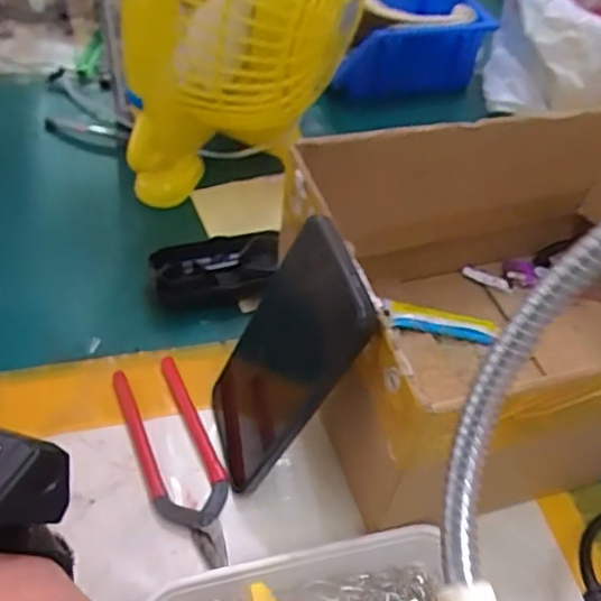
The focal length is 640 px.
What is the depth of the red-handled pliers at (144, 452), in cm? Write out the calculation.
Edge pixels: (162, 359), (227, 565)
Actual span across the line of sight ≈ 13.2 cm
Apparent span = √((227 - 162)² + (565 - 359)²) = 216 px
Distance = focal length · actual span / apparent span = 640 · 13.2 / 216 = 39.1 cm
